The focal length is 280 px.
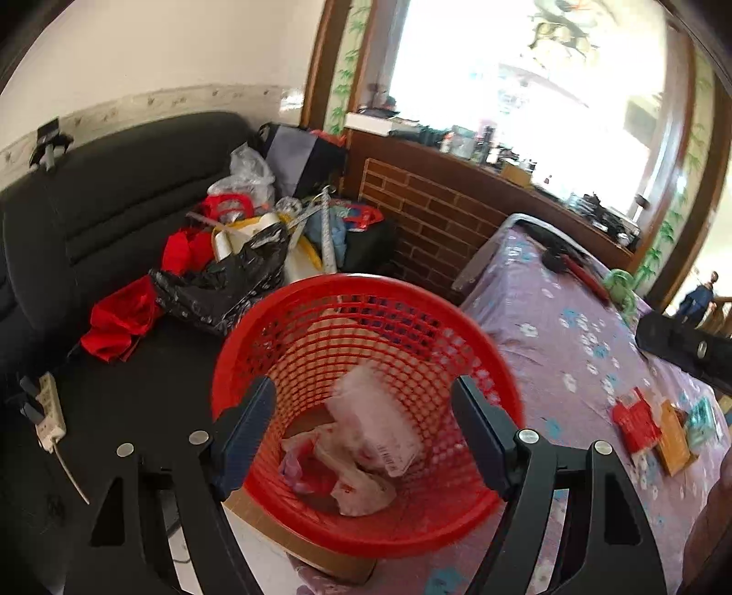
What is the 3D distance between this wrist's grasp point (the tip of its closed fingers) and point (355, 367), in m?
0.15

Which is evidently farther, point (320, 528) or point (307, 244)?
point (307, 244)

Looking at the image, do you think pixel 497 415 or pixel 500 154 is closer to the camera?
pixel 497 415

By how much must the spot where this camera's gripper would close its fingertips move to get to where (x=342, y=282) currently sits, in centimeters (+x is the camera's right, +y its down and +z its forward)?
(-1.7, -5.3, 9.8)

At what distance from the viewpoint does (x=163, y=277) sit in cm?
52.7

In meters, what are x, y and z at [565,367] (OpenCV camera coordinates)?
(0.235, 0.073, 0.260)

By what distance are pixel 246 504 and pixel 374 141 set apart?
112.5 cm

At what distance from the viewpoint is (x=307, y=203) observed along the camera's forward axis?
3.203ft

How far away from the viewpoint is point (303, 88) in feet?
3.39

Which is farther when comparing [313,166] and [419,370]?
[313,166]

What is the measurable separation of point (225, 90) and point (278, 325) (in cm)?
124.6

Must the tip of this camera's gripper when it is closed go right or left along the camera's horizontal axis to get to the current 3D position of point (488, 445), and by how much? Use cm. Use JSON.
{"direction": "right", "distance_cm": 3.9}

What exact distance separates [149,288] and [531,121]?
137.2 centimetres

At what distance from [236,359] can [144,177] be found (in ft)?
2.76

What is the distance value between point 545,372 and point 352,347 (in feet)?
0.68

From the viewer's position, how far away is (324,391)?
0.30 meters

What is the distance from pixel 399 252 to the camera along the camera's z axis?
112.0cm

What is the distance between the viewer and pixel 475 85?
0.80 m

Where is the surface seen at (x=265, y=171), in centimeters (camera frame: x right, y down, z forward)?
(-31.4, -42.3, 78.6)

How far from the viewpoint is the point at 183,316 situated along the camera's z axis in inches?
22.08

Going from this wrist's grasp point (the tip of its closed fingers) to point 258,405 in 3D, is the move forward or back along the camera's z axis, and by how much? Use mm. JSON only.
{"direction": "back", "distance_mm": 39}

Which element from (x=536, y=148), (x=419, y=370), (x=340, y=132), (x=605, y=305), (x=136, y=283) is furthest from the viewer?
(x=340, y=132)

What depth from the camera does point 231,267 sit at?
575 mm

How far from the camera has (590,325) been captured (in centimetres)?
35.2

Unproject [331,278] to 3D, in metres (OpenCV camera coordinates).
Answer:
(-0.026, -0.020, 0.224)

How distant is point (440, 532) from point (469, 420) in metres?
0.07

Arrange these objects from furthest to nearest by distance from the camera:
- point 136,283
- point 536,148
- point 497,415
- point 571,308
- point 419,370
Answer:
point 536,148 > point 136,283 > point 571,308 > point 419,370 > point 497,415
